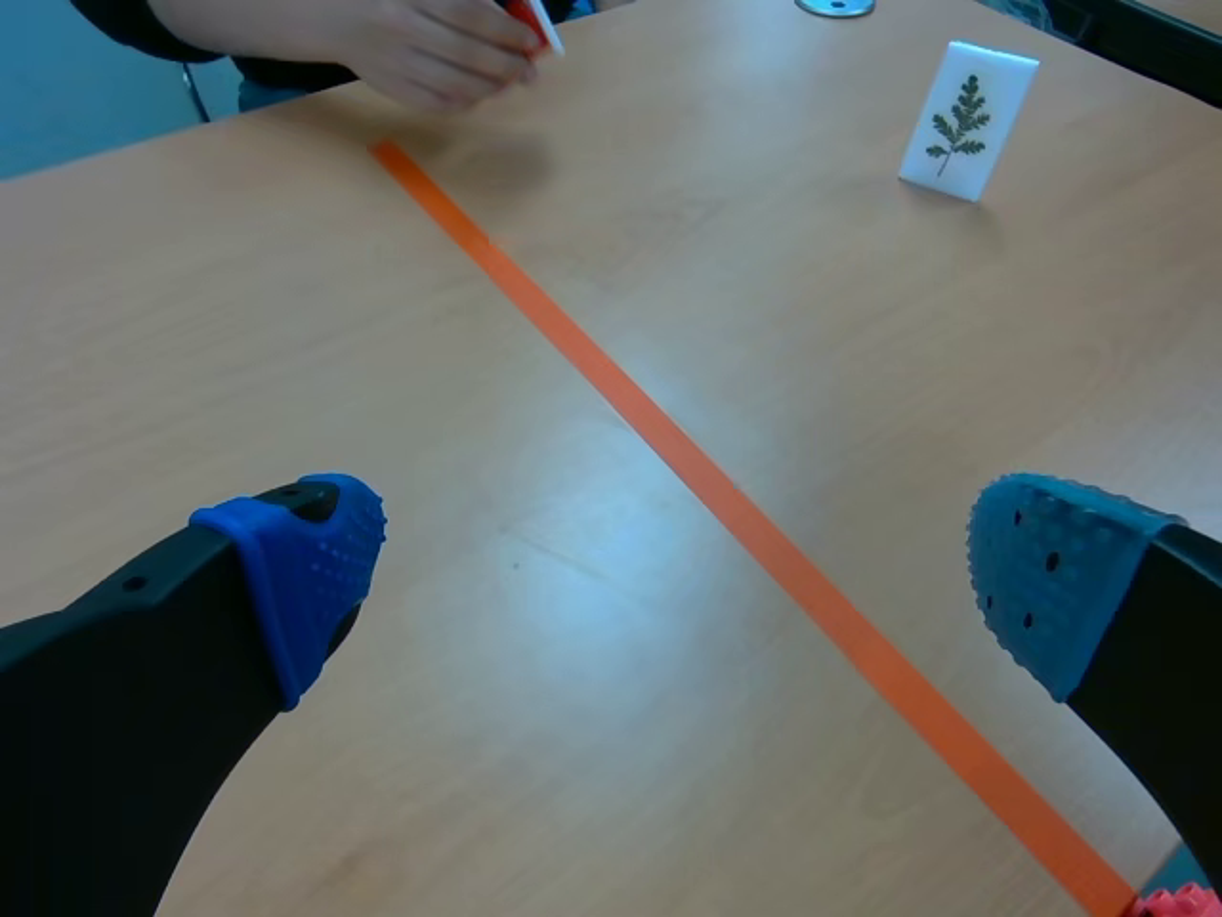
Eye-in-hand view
Looking at the small white card, how wide is it?
(1) 0.103 m
(2) 0.058 m
(3) 0.019 m
(4) 0.033 m
2
Estimate the camera's range to the small white card.
(1) 0.489 m
(2) 4.124 m
(3) 2.027 m
(4) 0.996 m
1
